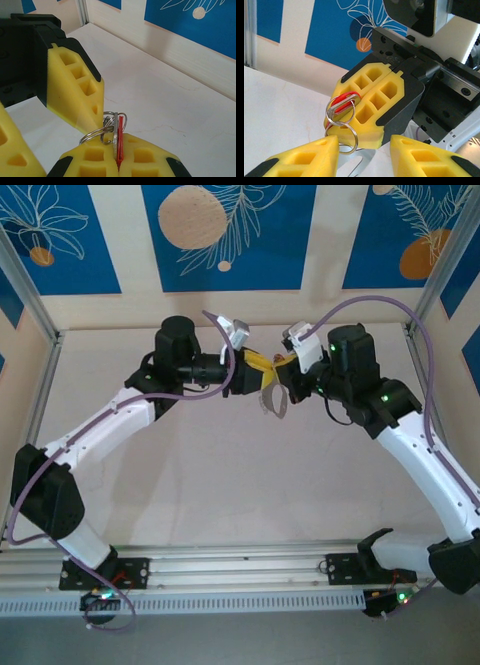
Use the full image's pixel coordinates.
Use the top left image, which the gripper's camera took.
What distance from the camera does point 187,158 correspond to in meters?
0.390

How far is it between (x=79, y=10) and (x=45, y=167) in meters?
0.759

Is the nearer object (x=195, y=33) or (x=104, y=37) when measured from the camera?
(x=195, y=33)

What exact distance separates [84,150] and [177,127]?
1.421 ft

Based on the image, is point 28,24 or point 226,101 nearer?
point 28,24

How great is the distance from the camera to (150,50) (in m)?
0.648

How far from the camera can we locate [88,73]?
0.101m

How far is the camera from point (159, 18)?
527mm

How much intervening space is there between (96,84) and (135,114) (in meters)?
0.387

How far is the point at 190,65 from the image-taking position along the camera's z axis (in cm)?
55.2

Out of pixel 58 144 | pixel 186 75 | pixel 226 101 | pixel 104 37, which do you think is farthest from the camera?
pixel 104 37

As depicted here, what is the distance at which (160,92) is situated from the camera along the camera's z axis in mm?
520

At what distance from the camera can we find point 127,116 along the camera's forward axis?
46.8 centimetres

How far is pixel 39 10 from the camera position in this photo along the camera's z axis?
0.652 m

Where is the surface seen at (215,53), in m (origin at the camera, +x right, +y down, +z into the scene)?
(0.315, -0.113, 0.461)

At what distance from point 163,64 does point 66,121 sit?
0.559 metres

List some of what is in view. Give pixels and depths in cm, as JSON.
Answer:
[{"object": "keys", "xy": [117, 128], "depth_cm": 7.6}]

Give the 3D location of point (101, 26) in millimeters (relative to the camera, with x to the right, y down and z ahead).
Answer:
(-86, -340, 795)
